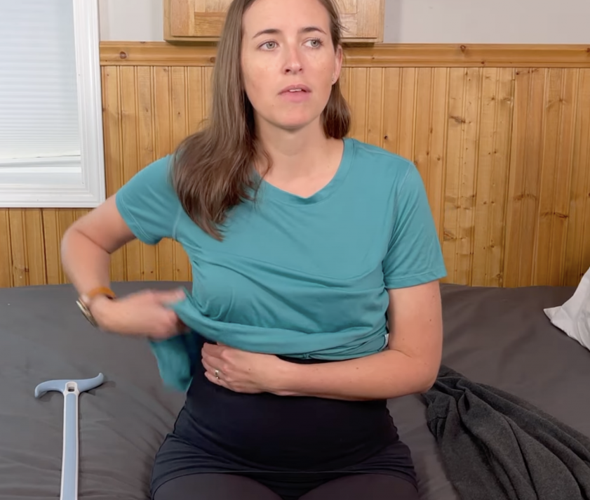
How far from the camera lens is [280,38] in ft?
4.21

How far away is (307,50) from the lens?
4.22ft

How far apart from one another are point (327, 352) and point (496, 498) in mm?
346

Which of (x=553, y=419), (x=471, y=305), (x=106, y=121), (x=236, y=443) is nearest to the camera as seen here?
(x=236, y=443)

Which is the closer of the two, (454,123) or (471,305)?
(471,305)

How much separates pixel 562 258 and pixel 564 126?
1.50 ft

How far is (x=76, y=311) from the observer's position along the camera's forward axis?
219cm

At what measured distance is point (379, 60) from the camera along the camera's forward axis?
8.73 ft

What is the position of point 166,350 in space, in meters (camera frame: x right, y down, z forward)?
(-0.21, 0.16, 1.33)

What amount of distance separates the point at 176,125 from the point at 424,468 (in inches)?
63.8

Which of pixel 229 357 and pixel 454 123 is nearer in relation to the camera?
pixel 229 357

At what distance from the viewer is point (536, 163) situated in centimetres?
276

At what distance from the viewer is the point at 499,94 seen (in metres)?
2.70

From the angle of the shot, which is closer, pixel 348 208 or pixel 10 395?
pixel 348 208

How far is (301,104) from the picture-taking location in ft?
4.20

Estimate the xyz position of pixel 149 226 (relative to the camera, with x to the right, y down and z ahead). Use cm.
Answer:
(-25, -4, 140)

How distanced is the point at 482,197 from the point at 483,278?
0.29 meters

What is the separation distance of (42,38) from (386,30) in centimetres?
114

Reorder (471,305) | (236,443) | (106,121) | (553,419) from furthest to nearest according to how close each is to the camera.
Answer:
(106,121) → (471,305) → (553,419) → (236,443)

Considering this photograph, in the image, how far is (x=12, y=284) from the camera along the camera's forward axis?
9.31 ft

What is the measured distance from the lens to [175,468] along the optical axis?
123 centimetres

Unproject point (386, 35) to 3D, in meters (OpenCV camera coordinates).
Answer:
(0.30, -0.70, 2.67)

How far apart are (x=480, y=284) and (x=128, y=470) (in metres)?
1.78
